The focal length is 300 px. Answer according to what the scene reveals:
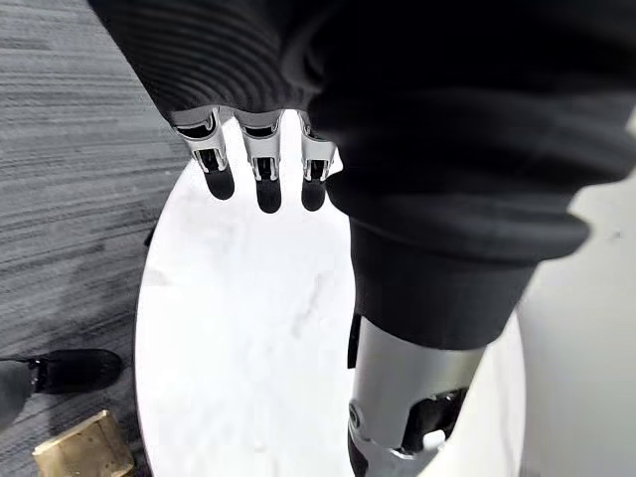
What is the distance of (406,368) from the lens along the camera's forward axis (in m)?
0.066

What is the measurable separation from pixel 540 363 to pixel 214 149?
722mm

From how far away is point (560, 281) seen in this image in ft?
2.221

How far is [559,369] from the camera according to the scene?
57.4 centimetres

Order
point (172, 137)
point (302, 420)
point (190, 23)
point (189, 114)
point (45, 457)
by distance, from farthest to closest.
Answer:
point (172, 137) → point (45, 457) → point (302, 420) → point (189, 114) → point (190, 23)

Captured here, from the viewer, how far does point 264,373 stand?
0.297 meters

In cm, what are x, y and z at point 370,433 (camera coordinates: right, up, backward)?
(1.2, -4.9, -8.0)

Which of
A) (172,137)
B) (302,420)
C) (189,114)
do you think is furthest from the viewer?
(172,137)

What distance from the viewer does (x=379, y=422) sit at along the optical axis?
0.252ft

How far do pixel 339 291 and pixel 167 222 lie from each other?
207mm

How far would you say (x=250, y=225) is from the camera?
12.74 inches

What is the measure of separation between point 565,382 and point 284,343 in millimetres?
560

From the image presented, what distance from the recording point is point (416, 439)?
0.074m

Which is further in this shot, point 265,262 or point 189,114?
point 265,262

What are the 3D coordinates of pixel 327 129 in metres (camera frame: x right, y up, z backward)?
(0.000, 0.024, -0.061)

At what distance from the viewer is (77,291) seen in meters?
0.548

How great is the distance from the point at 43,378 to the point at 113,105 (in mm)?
549

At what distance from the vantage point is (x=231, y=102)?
0.093 meters

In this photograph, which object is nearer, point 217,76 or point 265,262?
point 217,76

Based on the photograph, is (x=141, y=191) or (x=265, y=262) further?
(x=141, y=191)

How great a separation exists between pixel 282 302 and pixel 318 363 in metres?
0.080

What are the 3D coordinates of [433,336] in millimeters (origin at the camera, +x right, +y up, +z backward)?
(22, -18, -61)

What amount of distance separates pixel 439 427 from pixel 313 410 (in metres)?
0.281
